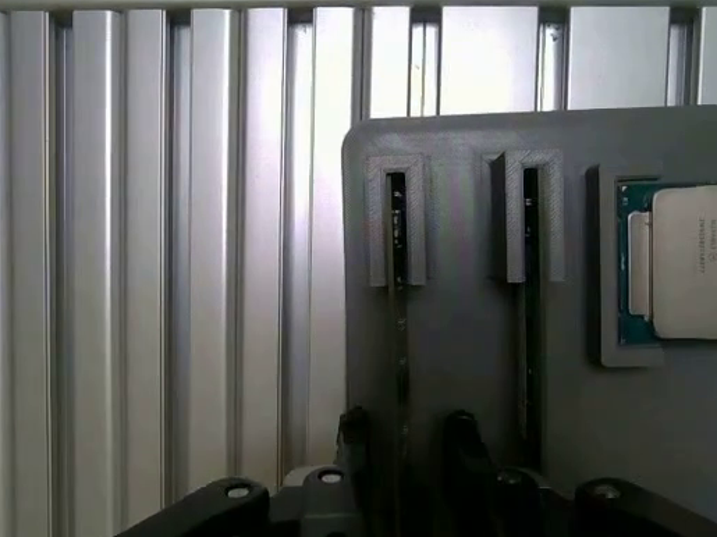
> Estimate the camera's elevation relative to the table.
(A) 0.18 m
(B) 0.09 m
A
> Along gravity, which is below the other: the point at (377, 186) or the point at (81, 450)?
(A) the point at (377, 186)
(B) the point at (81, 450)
B
